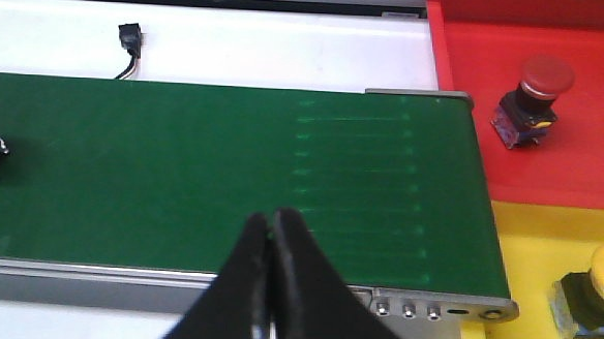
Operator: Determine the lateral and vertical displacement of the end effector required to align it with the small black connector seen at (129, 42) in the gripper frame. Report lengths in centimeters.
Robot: 14.5 centimeters to the left, then 4.3 centimeters down
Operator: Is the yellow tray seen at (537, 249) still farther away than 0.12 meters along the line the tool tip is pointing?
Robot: Yes
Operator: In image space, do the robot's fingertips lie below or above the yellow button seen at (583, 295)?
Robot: Above
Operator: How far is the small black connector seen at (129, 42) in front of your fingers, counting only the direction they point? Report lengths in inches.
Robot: Around 15.7 inches
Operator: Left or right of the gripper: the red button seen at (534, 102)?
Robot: Right
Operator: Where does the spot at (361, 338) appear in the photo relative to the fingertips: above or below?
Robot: Below
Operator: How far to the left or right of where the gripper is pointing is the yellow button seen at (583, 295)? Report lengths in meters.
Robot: 0.187 meters to the right
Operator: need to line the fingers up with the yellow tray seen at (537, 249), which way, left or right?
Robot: Right
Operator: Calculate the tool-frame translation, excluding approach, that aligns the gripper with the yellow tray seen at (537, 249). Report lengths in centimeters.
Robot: 18.8 centimeters to the right, then 15.2 centimeters down
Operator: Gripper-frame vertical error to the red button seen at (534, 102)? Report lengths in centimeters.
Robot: 5.9 centimeters down
